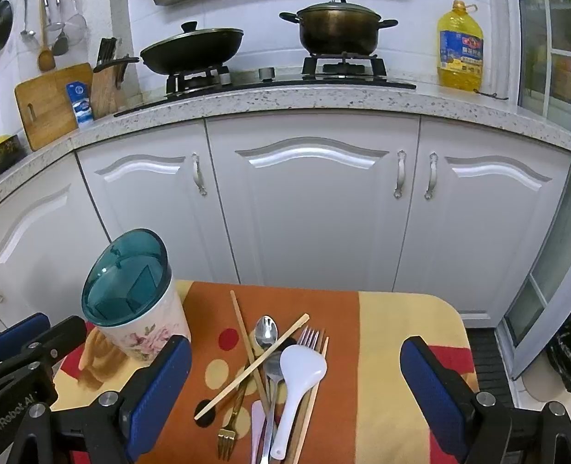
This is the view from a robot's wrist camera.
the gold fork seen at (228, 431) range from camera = 24.1 cm
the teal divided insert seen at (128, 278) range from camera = 31.7 cm
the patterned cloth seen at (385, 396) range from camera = 26.2 cm
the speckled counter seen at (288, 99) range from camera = 49.5 cm
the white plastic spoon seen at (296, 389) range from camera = 26.9 cm
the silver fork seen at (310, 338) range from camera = 33.2 cm
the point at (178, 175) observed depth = 65.5 cm
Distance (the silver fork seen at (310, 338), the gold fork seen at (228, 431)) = 15.2 cm
